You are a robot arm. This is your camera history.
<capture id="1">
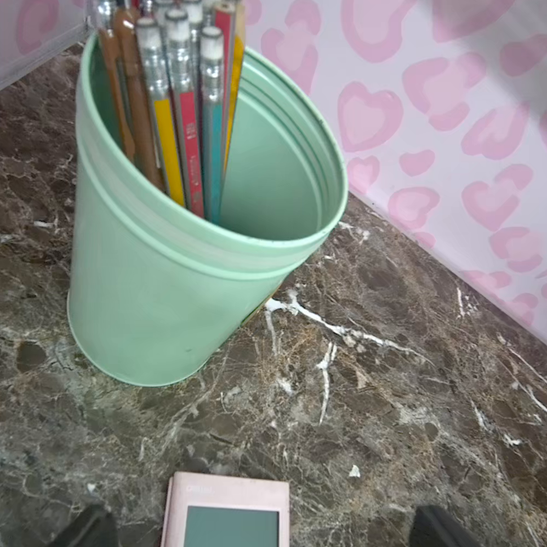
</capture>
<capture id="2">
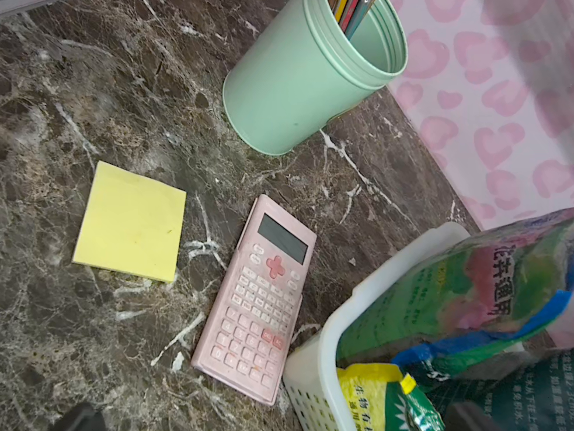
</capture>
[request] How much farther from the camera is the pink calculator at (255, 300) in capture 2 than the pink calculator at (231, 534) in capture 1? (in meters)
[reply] 0.132 m
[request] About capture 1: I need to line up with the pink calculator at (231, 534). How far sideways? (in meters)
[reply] 0.019 m left
